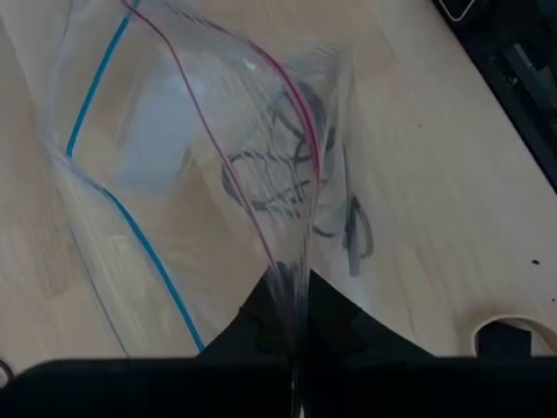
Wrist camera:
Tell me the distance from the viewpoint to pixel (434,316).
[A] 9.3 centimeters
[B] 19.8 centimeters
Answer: [B] 19.8 centimeters
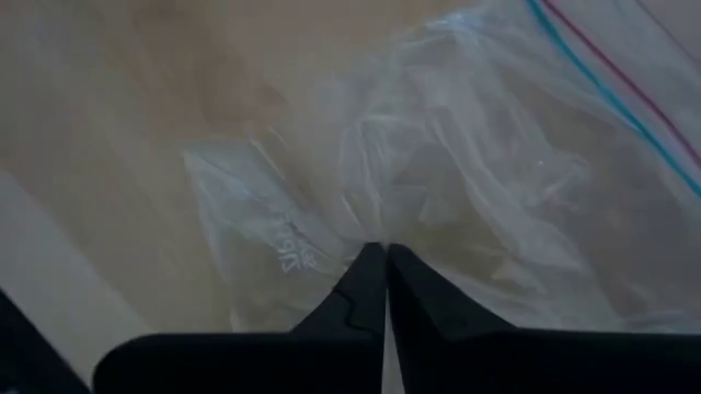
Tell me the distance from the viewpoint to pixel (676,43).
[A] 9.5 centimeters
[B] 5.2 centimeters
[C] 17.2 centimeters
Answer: [A] 9.5 centimeters
